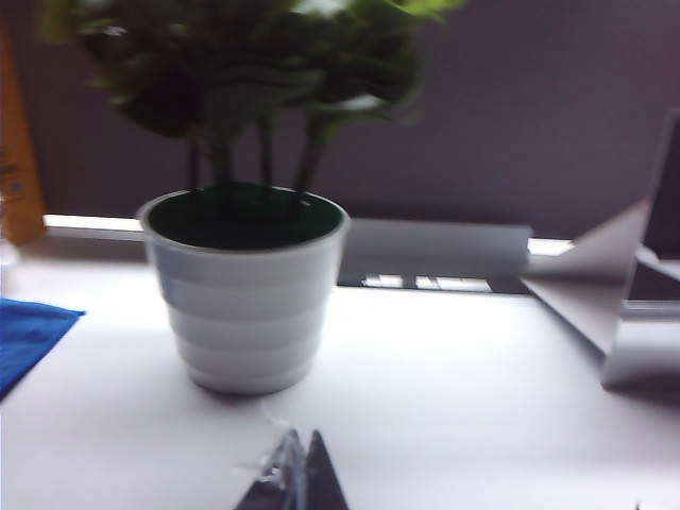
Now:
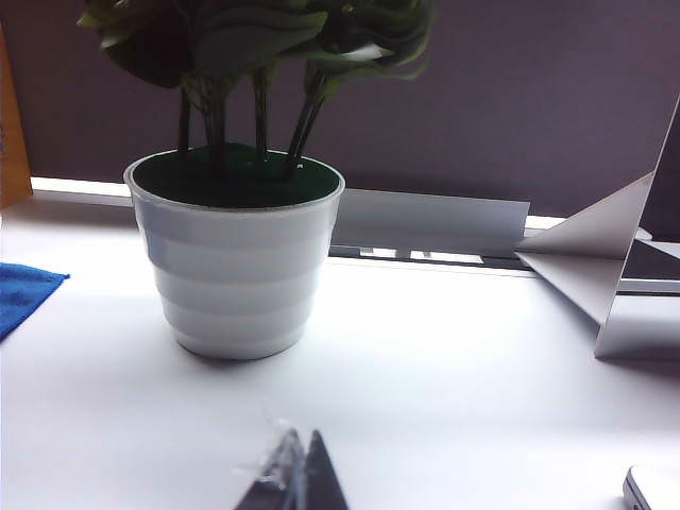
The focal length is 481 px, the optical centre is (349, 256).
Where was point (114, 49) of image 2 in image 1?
[124, 105]
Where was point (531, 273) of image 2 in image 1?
[535, 300]
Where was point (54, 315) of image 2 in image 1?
[71, 352]
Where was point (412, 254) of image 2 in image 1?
[418, 281]
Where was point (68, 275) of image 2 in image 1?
[84, 312]
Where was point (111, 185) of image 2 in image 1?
[122, 220]
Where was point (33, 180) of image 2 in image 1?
[48, 217]
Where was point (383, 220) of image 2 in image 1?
[388, 248]
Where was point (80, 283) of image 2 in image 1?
[96, 319]
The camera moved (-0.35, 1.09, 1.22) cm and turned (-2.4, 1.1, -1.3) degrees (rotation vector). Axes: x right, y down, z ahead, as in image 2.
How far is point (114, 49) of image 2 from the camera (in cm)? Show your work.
In image 1: (124, 105)
Lens distortion: small
Corrected for the turn = (124, 105) rotated by (2.4, -1.1, 1.3) degrees = (113, 76)
Shift in y = 76 - 49 = 27 px
Pixels from centre = 76 - 256 = -180 px
Depth = (focal length * move down - pixels from centre * move ahead) / shift = (481 * 1.09 - (-180) * 1.22) / 27 = (524.29 - (-219.6)) / 27 = 743.89 / 27 = 27.6 cm
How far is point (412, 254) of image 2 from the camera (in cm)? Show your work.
In image 1: (418, 281)
Lens distortion: small
Corrected for the turn = (418, 281) rotated by (2.4, -1.1, 1.3) degrees = (408, 262)
Shift in y = 262 - 254 = 8 px, too small to triangulate
Depth ~ 59.0 cm
